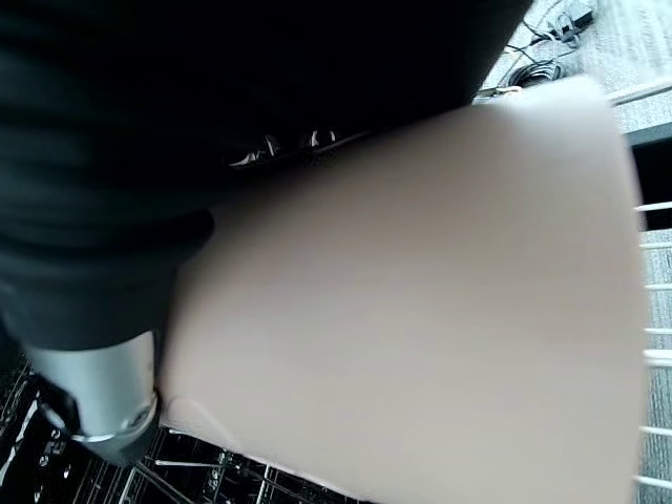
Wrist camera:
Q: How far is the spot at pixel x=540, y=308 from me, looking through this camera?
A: 52 millimetres
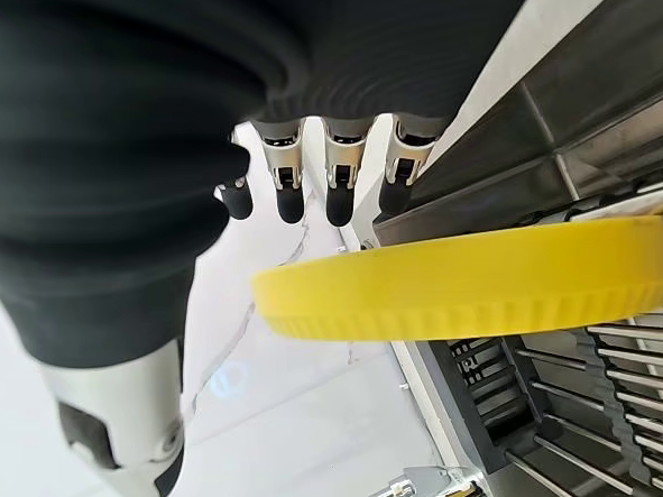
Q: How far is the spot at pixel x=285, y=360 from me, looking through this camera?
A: 488 millimetres
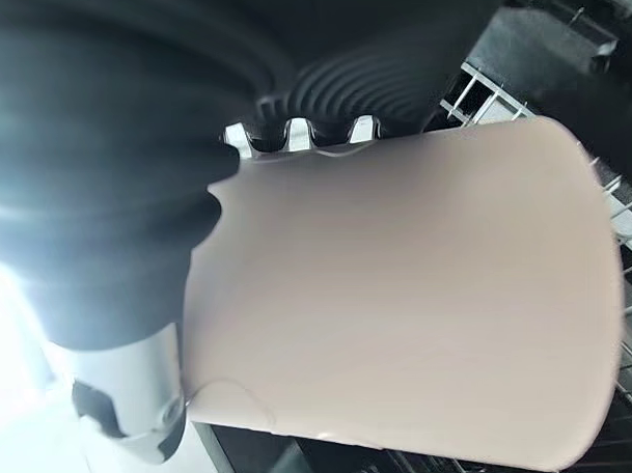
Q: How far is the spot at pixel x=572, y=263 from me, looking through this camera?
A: 67 millimetres
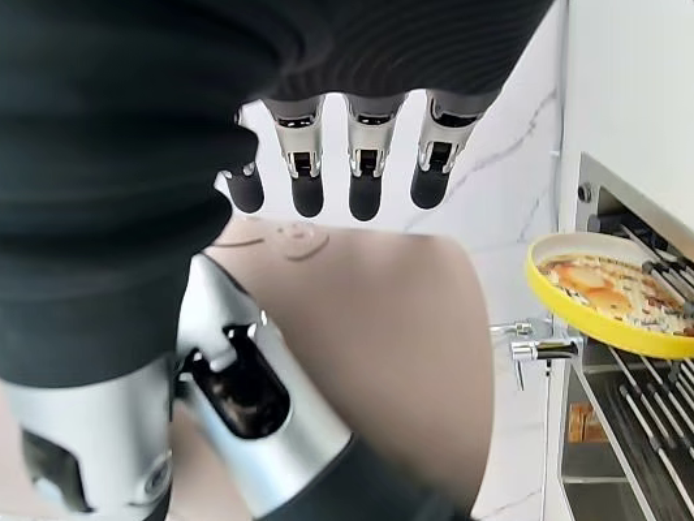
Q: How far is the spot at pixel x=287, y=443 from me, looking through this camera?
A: 78 millimetres
